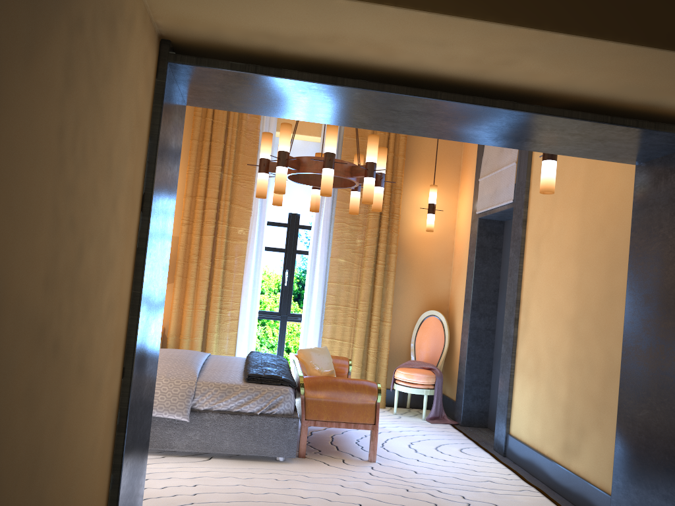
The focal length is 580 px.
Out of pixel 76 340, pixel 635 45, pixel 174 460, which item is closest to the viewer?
pixel 76 340

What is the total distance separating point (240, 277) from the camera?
6.42 metres

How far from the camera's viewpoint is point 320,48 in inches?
90.5

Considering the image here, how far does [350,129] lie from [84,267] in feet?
17.3

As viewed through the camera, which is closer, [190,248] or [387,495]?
[387,495]

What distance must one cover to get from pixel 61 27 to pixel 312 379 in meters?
3.32

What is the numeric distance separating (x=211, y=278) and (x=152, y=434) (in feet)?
8.50

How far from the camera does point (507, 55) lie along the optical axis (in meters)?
2.19

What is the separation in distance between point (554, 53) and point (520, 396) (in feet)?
10.9

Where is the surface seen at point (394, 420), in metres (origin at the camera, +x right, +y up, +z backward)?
(0.58, -1.57, -5.94)

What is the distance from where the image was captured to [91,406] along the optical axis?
1891 mm

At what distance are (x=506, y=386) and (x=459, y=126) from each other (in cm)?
290

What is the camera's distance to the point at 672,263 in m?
2.87

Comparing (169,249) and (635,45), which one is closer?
(635,45)

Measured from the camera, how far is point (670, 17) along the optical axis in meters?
2.04

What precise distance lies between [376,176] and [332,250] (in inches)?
72.9

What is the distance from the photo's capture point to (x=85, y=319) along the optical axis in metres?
1.73

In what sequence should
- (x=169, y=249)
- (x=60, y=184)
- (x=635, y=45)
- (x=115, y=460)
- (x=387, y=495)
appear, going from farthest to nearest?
(x=387, y=495) → (x=169, y=249) → (x=115, y=460) → (x=635, y=45) → (x=60, y=184)

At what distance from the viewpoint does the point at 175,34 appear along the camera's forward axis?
7.55 ft

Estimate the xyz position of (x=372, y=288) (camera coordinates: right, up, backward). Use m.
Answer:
(0.40, -0.27, -6.61)

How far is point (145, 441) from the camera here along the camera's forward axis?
274 cm

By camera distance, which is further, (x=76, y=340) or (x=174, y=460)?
(x=174, y=460)

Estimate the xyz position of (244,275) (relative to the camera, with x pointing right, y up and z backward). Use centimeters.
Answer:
(-102, -11, -641)
